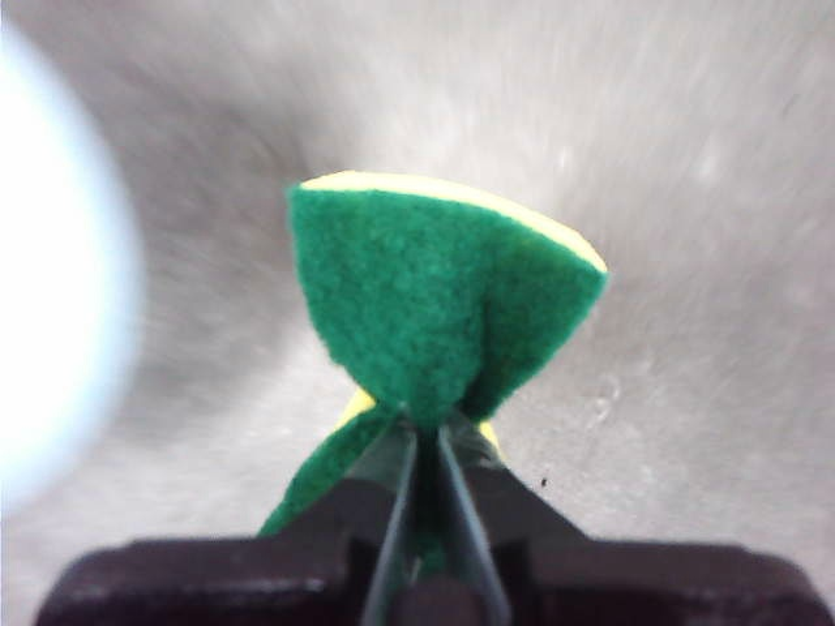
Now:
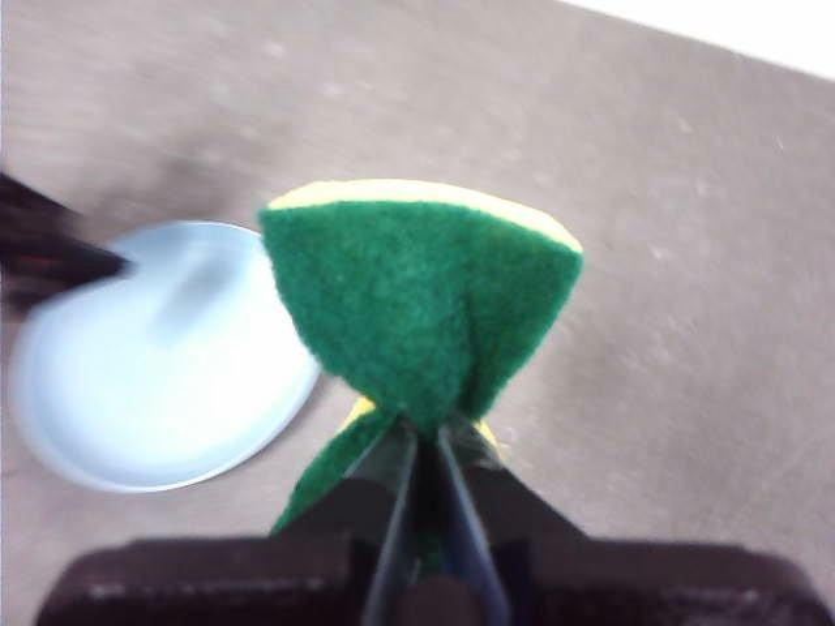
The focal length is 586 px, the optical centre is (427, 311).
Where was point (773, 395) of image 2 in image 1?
out of view
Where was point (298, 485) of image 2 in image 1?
moved
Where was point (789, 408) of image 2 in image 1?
out of view
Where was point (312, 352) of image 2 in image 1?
moved
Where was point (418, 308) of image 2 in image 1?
moved
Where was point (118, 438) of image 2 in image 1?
[87, 347]
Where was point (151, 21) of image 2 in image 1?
out of view
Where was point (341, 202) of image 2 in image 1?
moved
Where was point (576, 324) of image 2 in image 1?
[733, 225]
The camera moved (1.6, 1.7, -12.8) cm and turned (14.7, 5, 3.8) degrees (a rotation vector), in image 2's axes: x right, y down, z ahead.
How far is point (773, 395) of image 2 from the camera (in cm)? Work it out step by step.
In image 1: out of view, so can't triangulate
Depth by eye: about 41.8 cm
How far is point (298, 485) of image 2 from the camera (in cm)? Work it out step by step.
In image 1: it moved, so can't triangulate
Depth by eye: about 13.7 cm
